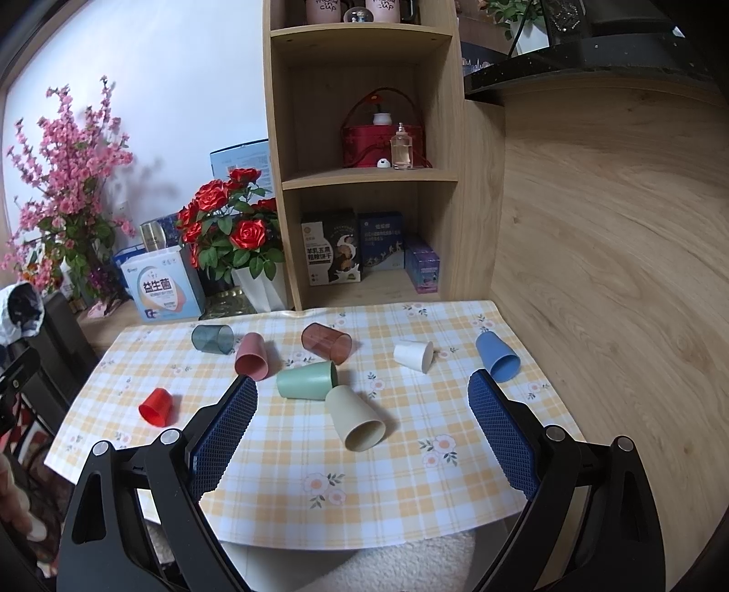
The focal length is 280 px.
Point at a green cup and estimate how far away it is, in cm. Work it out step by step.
Location: (310, 383)
Endpoints: (304, 366), (310, 400)
Span in the image = √((310 - 304)² + (400 - 366)²) = 35 px
True span ≈ 6.3 cm
Distance = focal length · true span / span in the image = 280 · 6.3 / 35 = 50.4 cm
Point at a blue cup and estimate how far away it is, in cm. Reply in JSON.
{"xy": [500, 360], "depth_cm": 52.9}
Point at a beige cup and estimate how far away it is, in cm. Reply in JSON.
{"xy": [358, 424], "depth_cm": 38.0}
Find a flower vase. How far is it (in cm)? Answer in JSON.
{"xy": [267, 294], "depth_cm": 72.7}
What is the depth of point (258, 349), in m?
0.55
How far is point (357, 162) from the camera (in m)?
0.75
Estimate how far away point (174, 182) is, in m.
0.84
